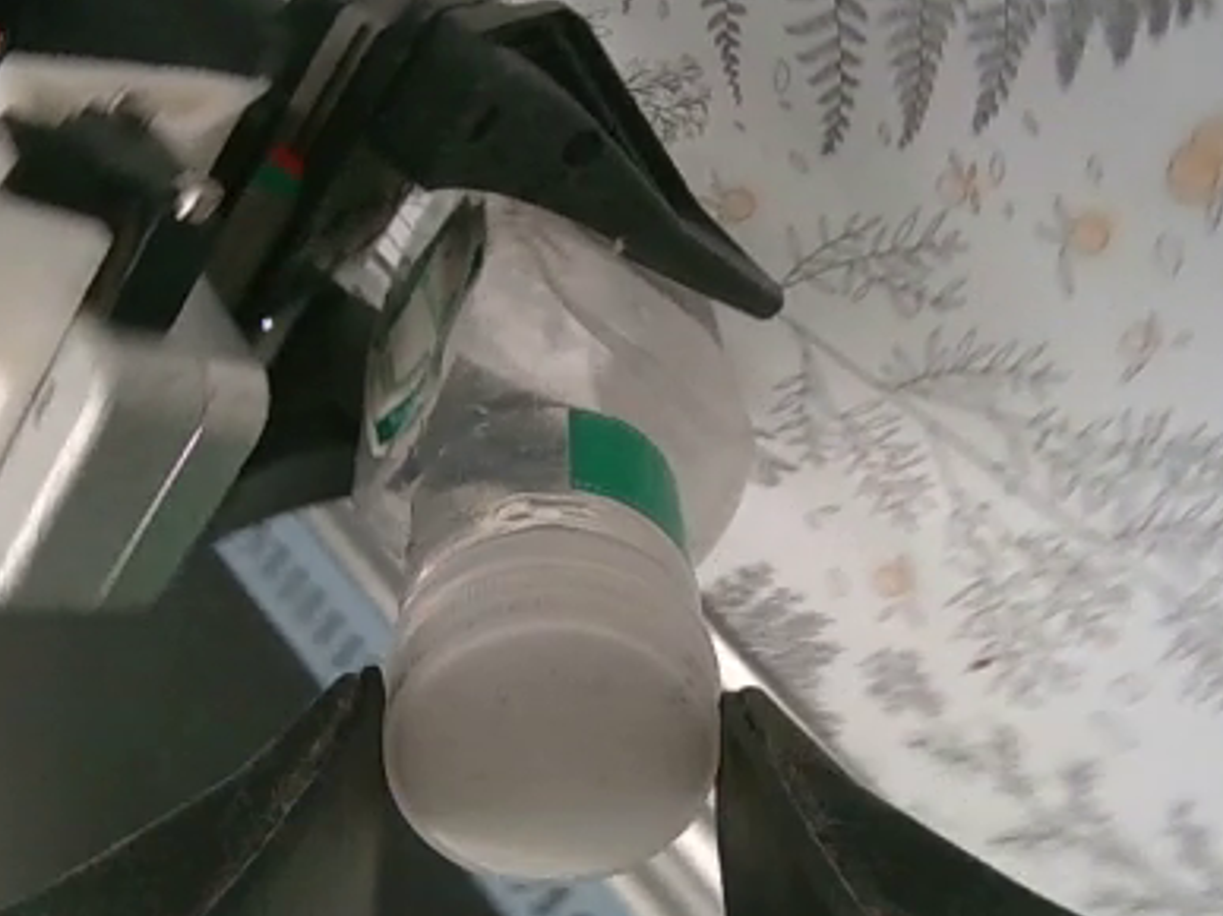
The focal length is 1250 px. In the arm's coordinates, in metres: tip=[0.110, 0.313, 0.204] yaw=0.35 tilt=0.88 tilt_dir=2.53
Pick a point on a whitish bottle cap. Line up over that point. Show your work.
Whitish bottle cap: pixel (548, 702)
Going straight down, the gripper lands at: (554, 701)
Error right in the image ≈ 0.007 m
Error up in the image ≈ 0.004 m
Image right, in the arm's axes = (cos(yaw), sin(yaw)) = (cos(0.35), sin(0.35)) = (0.939, 0.343)
Image up, in the arm's axes = (-sin(yaw), cos(yaw)) = (-0.343, 0.939)
Move = error right · image right + error up · image up = 0.007 · (0.939, 0.343) + 0.004 · (-0.343, 0.939) = (0.005, 0.006) m
New position = tip + move = (0.110, 0.313) + (0.005, 0.006) = (0.115, 0.319) m
Length of the move = √(0.005² + 0.006²) = 0.008 m
Lined up before the move (within 0.02 m)? 0.008 < 0.02, so yes
